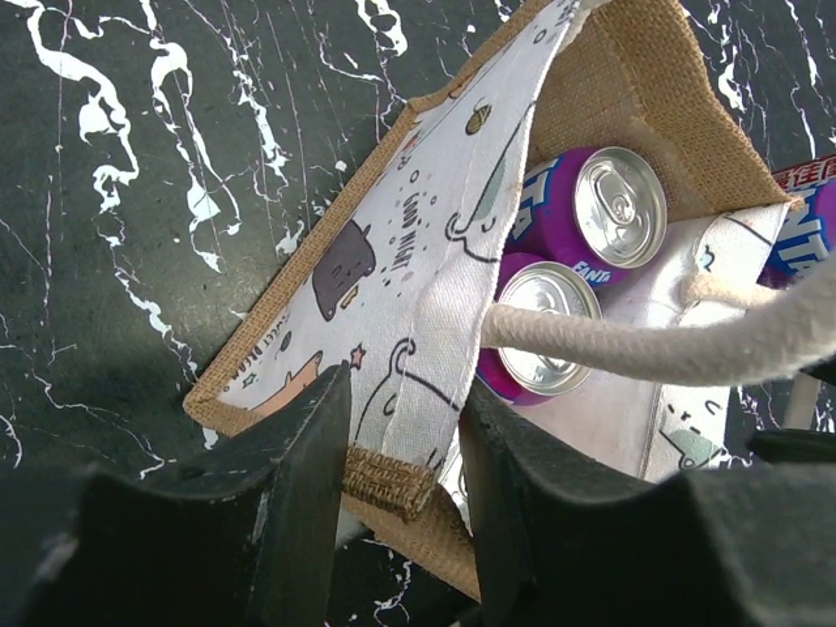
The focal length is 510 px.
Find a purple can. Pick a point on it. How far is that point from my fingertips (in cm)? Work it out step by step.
Where the fingertips would meet: pixel (402, 382), depth ≈ 14.9 cm
Purple can: pixel (593, 209), depth ≈ 21.7 cm
Forward = object depth − fingertip depth = 21.7 − 14.9 = 6.8 cm
Right of the fingertips ≈ 8.1 cm
Down from the fingertips ≈ -6.5 cm
Distance = √(forward² + right² + down²) = √(6.8² + 8.1² + (-6.5)²) = 12.4 cm
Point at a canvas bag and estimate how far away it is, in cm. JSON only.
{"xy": [625, 85], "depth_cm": 20.5}
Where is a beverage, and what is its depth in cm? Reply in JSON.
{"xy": [520, 378], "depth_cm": 19.7}
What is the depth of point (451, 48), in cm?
32.7
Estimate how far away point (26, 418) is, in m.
0.229
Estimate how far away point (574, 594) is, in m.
0.056
